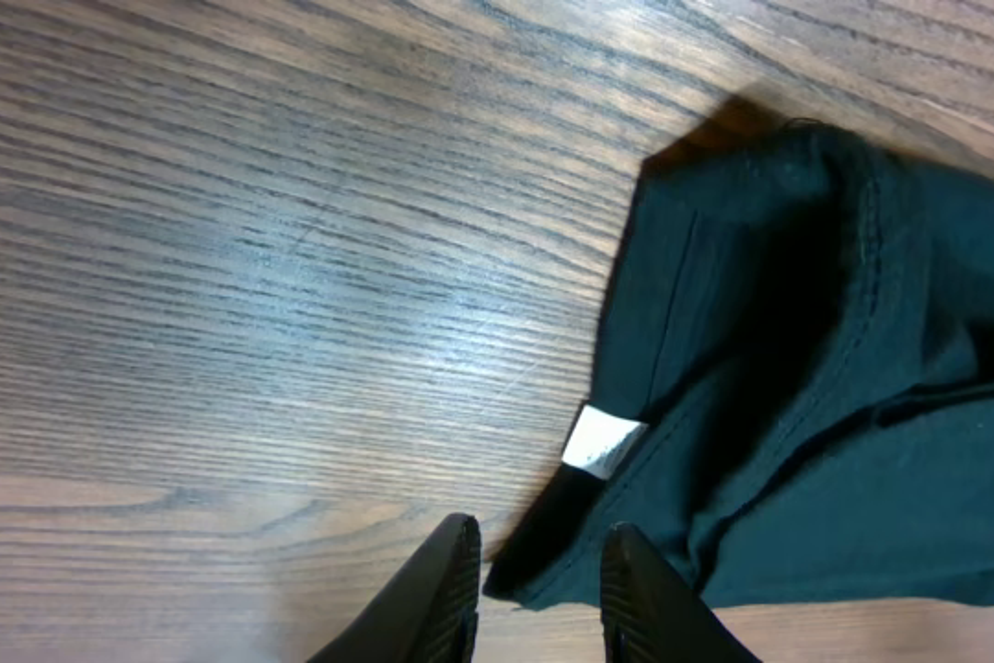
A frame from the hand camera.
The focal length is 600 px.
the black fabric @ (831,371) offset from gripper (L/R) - 7.4 centimetres to the right.
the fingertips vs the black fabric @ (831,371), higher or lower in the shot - Lower.
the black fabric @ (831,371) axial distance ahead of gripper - 6.2 centimetres.
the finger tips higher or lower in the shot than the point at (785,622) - Higher.
